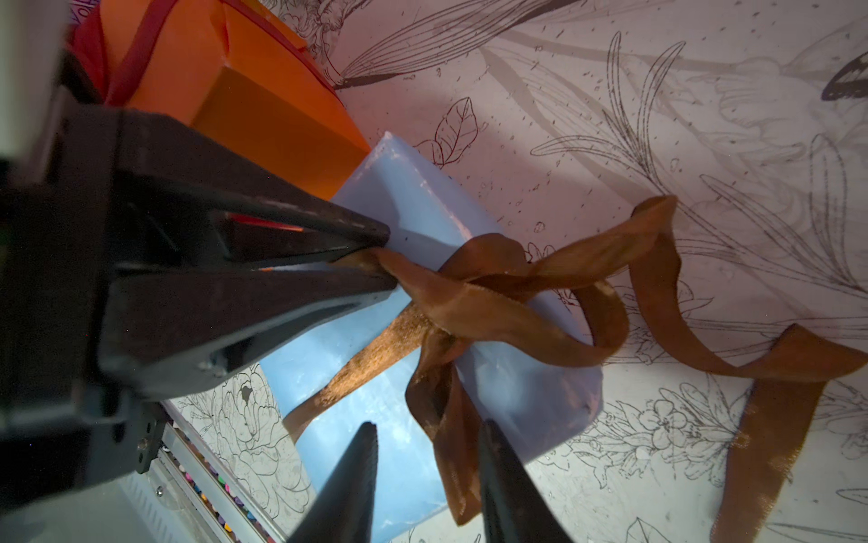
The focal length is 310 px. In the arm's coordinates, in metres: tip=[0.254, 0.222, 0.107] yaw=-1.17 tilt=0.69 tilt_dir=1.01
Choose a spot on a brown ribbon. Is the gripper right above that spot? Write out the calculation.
Brown ribbon: at (468, 306)
Going straight down, the gripper lands at: (436, 431)
Error right in the image ≈ 0.012 m
Error up in the image ≈ 0.038 m
Image right, in the arm's axes = (cos(yaw), sin(yaw)) = (cos(-1.17), sin(-1.17)) = (0.390, -0.921)
Image up, in the arm's axes = (-sin(yaw), cos(yaw)) = (0.921, 0.390)
Move = error right × image right + error up × image up = 0.012 × (0.390, -0.921) + 0.038 × (0.921, 0.390) = (0.040, 0.004) m
Goal = tip + move = (0.254, 0.222) + (0.040, 0.004) = (0.294, 0.226) m
Distance to move = √(0.040² + 0.004²) = 0.040 m
Lined up (within 0.02 m)? 0.040 ≥ 0.02, so no
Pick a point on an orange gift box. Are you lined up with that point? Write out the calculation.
Orange gift box: at (209, 63)
Going straight down, the gripper lands at: (436, 431)
Error right in the image ≈ -0.103 m
Error up in the image ≈ 0.137 m
Image right, in the arm's axes = (cos(yaw), sin(yaw)) = (cos(-1.17), sin(-1.17)) = (0.390, -0.921)
Image up, in the arm's axes = (-sin(yaw), cos(yaw)) = (0.921, 0.390)
Move = error right × image right + error up × image up = -0.103 × (0.390, -0.921) + 0.137 × (0.921, 0.390) = (0.086, 0.148) m
Goal = tip + move = (0.254, 0.222) + (0.086, 0.148) = (0.340, 0.370) m
Distance to move = √(0.086² + 0.148²) = 0.171 m
Lined up (within 0.02 m)? 0.171 ≥ 0.02, so no
